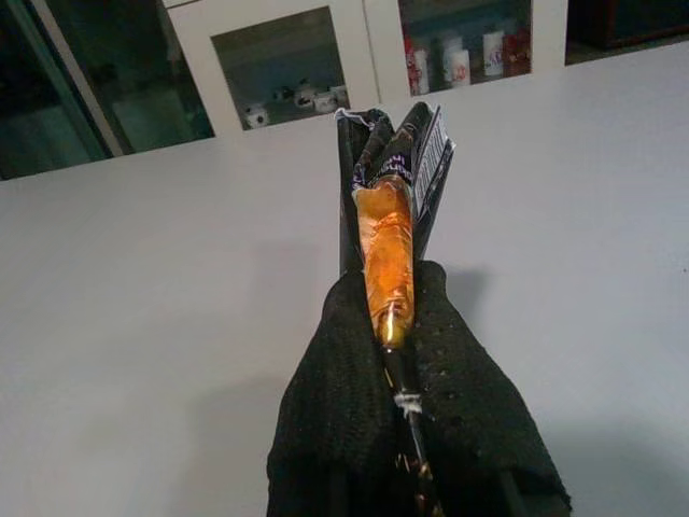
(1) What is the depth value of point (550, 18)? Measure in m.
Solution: Close to 0.78m.
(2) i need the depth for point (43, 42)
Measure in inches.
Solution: Estimated at 49in.
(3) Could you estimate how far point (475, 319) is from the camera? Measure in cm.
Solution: Approximately 18cm.
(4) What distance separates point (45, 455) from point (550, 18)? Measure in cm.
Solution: About 93cm, straight-line.
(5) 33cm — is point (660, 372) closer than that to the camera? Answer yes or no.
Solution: yes
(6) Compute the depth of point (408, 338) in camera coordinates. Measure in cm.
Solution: 7cm.
